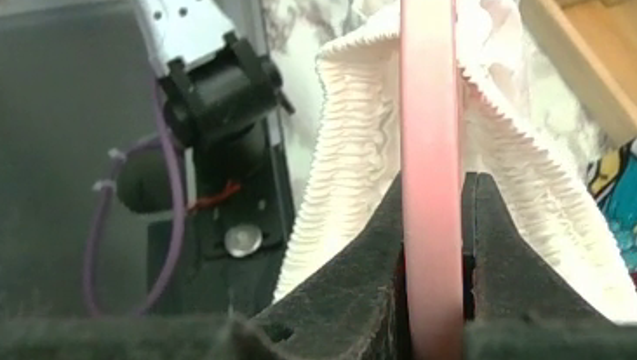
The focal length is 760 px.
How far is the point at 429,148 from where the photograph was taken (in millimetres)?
91

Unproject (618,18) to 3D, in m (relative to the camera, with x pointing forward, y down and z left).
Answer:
(0.783, -0.178, -0.331)

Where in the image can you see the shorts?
(341, 140)

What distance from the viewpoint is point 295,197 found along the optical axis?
707 mm

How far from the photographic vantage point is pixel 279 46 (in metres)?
0.82

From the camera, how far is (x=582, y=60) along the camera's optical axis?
0.70m

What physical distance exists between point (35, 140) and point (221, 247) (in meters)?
0.23

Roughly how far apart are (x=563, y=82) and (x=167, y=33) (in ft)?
1.29

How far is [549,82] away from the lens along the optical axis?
2.457 feet

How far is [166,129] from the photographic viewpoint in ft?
2.13

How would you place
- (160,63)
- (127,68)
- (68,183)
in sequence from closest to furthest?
(160,63), (68,183), (127,68)

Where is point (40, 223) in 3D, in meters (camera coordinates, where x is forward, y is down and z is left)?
(0.718, 0.034, 0.231)

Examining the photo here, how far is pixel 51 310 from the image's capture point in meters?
0.67

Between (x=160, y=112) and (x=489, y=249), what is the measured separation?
0.58 metres

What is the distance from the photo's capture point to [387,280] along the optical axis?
0.302 ft

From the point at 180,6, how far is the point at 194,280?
0.23 metres

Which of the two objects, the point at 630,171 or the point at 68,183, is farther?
the point at 68,183

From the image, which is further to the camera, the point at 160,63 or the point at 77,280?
the point at 77,280

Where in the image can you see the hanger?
(432,66)
